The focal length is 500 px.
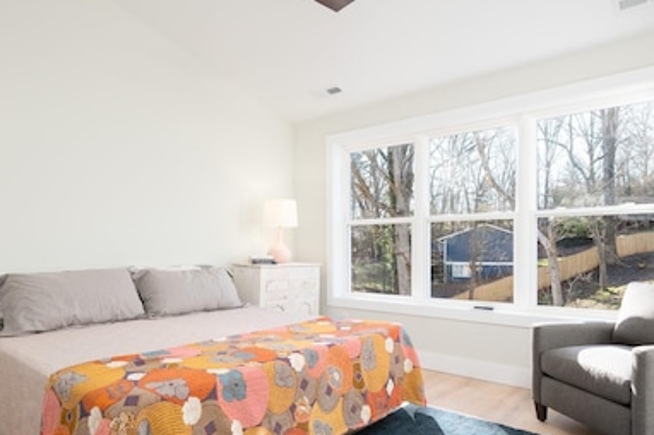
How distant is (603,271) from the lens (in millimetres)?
3533

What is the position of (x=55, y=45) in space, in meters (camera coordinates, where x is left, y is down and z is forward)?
(1.94, -1.22, 3.63)

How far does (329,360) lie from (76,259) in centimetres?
226

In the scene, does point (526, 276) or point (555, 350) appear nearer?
point (555, 350)

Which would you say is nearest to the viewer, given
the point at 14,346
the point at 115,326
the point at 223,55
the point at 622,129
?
the point at 14,346

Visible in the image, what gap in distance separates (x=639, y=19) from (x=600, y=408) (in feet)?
7.67

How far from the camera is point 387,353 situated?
284 cm

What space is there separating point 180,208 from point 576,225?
3.16 metres

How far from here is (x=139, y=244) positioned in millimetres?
3999

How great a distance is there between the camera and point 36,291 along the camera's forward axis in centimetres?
290

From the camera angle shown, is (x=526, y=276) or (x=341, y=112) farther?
(x=341, y=112)

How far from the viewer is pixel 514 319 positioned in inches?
146

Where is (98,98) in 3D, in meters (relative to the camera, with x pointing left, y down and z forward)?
(1.74, -0.89, 3.84)

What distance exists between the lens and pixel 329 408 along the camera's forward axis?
2.37 meters

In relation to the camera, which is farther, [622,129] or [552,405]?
[622,129]

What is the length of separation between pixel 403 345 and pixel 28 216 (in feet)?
8.84

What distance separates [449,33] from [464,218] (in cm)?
147

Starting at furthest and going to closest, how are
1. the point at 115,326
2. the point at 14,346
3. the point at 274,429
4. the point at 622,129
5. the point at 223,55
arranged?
the point at 223,55 > the point at 622,129 > the point at 115,326 > the point at 14,346 > the point at 274,429

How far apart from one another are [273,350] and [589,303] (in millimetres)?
2495

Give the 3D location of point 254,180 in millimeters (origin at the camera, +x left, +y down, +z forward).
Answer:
(724, -346, 4946)

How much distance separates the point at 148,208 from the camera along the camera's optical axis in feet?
13.4

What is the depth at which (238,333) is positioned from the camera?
276 cm

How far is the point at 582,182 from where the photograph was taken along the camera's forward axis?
3670mm
